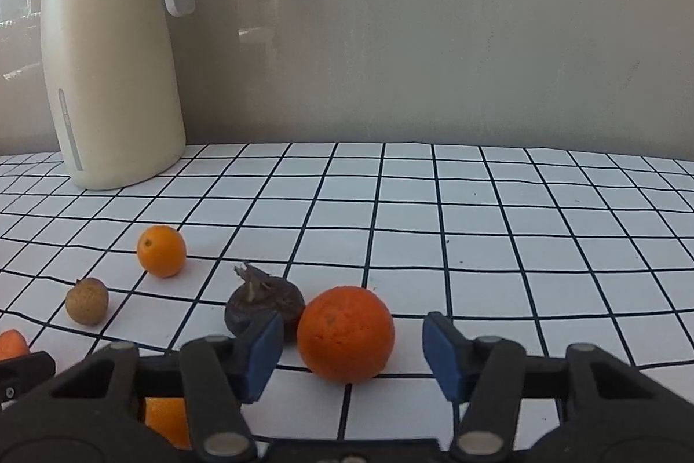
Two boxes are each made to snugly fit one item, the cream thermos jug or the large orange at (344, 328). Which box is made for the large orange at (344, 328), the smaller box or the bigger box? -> The smaller box.
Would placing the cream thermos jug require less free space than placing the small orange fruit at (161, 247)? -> No.
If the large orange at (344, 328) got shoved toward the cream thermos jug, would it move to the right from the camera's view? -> No.
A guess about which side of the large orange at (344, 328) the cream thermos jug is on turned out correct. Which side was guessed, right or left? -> Left.
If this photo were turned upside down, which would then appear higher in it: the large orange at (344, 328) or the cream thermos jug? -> The large orange.
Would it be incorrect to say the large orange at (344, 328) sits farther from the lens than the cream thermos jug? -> Yes.
